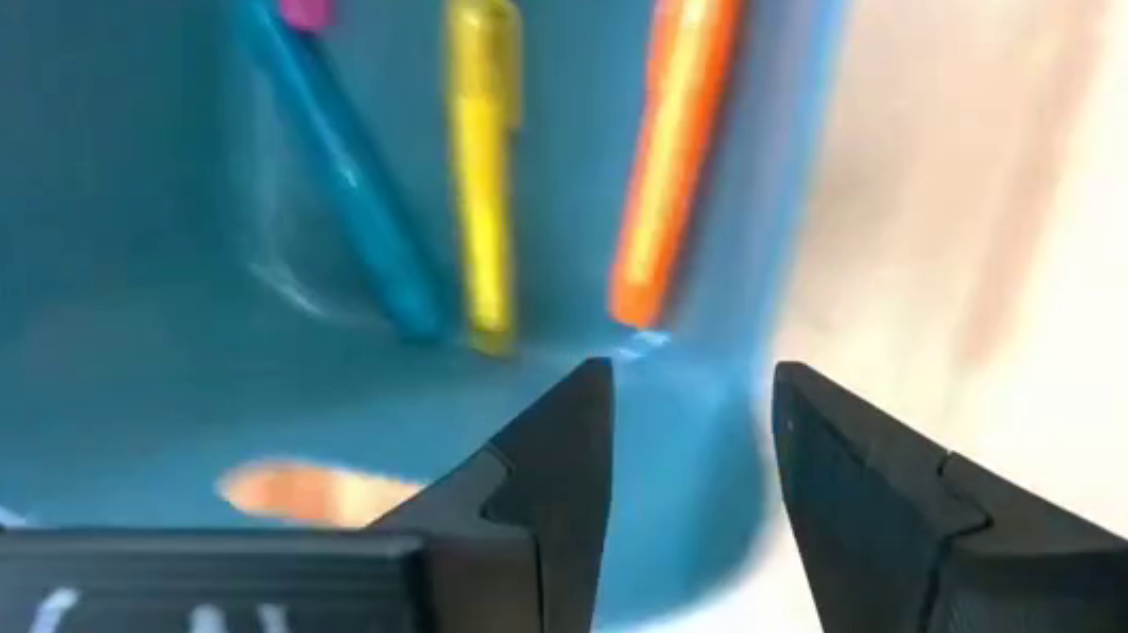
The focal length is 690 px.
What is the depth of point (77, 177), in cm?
13.8
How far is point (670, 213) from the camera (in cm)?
15.8
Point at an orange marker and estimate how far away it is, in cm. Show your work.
Pixel: (695, 18)
Edge pixels: (645, 123), (710, 134)
Size in pixels = √((710 - 645)² + (134 - 123)²) = 66 px
Actual size ≈ 1.5 cm
Distance from the camera = focal length · actual size / size in pixels = 690 · 1.5 / 66 = 15.7 cm
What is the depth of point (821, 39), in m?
0.15
